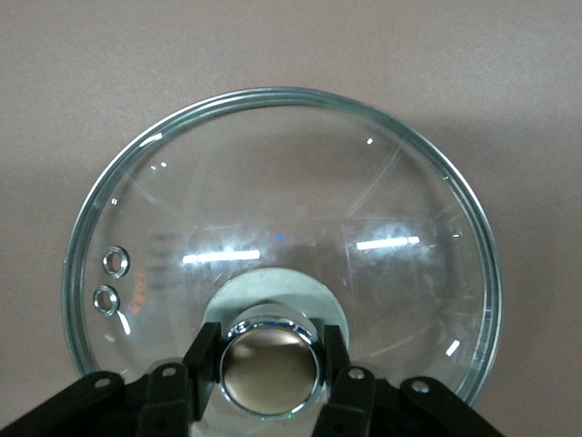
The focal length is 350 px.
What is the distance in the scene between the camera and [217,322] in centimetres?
16.3

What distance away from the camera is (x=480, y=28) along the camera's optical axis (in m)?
0.18

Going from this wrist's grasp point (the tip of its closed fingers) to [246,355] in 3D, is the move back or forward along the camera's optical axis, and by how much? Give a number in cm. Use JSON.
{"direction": "back", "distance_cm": 2.7}

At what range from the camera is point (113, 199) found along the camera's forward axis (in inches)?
7.88

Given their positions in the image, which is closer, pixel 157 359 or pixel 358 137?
pixel 358 137

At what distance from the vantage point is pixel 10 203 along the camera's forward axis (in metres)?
0.20

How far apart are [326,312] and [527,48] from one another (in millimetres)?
172

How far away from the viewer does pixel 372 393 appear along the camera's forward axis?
0.11 metres

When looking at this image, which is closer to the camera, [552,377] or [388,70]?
[388,70]

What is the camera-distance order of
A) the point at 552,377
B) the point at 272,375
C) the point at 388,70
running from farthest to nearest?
the point at 552,377 > the point at 388,70 > the point at 272,375

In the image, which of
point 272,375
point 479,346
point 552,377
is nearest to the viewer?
point 272,375

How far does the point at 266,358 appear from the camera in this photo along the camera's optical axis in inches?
5.40

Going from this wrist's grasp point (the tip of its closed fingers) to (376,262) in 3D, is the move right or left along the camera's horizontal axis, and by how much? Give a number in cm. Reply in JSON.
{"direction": "right", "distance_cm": 6.0}

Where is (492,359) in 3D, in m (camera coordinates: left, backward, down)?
(-0.111, -0.194, 0.076)

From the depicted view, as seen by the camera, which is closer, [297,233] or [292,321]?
[292,321]

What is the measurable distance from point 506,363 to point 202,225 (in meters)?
0.21

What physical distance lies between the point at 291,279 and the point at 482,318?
0.12 meters

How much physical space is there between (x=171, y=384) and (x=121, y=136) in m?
0.14

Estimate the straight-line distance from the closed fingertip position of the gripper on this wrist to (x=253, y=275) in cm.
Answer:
3.8

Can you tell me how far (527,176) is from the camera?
19.8 centimetres

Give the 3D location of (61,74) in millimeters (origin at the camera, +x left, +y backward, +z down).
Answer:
(124, -186, -79)

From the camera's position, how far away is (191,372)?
0.398 ft

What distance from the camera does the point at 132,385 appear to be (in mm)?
115

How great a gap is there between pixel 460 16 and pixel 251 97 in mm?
116

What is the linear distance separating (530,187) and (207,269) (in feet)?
0.64

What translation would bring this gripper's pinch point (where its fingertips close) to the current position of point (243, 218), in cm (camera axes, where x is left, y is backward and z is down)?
(1.9, -4.3, -6.4)

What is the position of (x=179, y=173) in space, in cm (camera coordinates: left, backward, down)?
(6.5, -20.1, -2.8)
